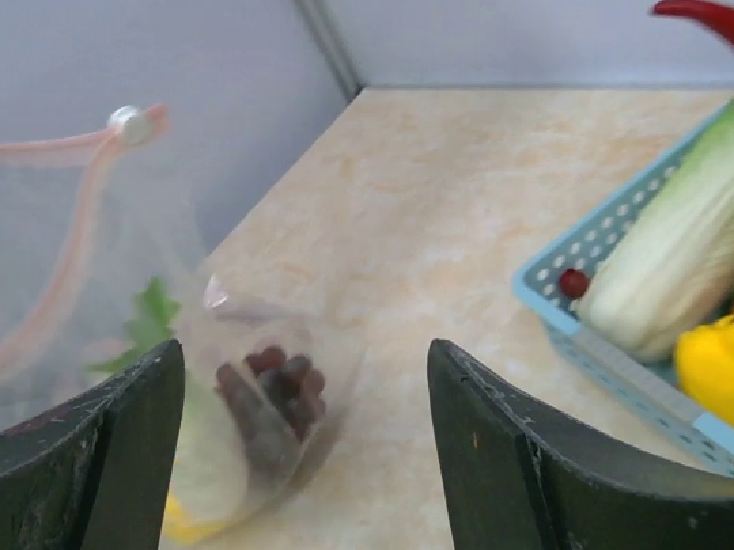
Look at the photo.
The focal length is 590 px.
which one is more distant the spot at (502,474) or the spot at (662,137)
the spot at (662,137)
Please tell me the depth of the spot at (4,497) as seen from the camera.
59 mm
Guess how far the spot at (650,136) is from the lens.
567 mm
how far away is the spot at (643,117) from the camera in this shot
587 mm
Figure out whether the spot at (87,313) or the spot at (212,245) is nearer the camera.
the spot at (87,313)
